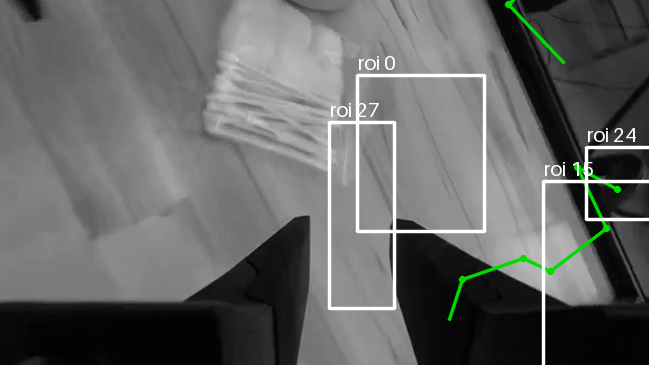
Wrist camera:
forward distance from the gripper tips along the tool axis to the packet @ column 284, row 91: 103 millimetres
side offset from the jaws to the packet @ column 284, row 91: Left by 29 millimetres
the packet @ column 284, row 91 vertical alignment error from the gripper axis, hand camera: Up by 26 millimetres
